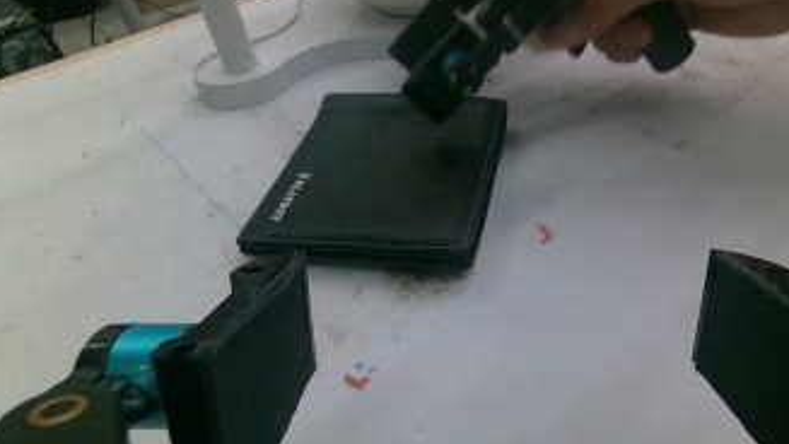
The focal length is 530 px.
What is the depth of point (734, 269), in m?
0.096
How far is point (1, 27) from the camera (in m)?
1.305
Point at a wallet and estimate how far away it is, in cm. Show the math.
Location: (377, 196)
Edge pixels: (283, 171), (490, 187)
Size in the image = √((490 - 283)² + (187 - 171)²) = 208 px
Actual size ≈ 9.7 cm
Distance from the camera = focal length × actual size / size in the image = 530 × 9.7 / 208 = 24.7 cm
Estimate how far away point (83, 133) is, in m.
0.307
